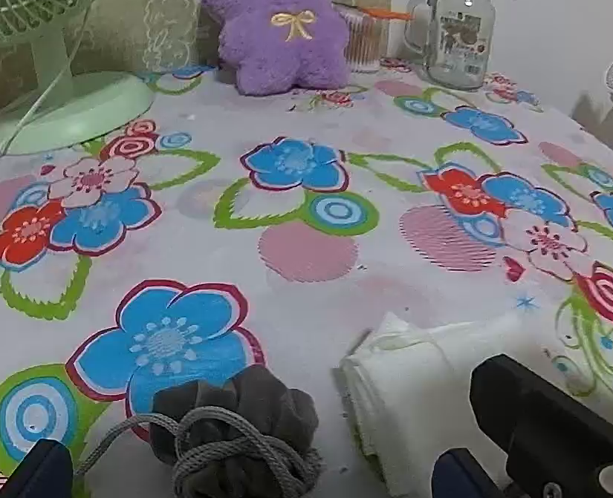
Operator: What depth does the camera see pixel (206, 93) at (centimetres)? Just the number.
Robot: 45.0
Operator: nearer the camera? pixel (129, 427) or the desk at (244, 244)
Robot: pixel (129, 427)
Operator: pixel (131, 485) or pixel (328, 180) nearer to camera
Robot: pixel (131, 485)
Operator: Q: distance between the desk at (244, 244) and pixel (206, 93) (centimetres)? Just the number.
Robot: 26.2
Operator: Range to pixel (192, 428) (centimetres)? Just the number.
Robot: 12.8
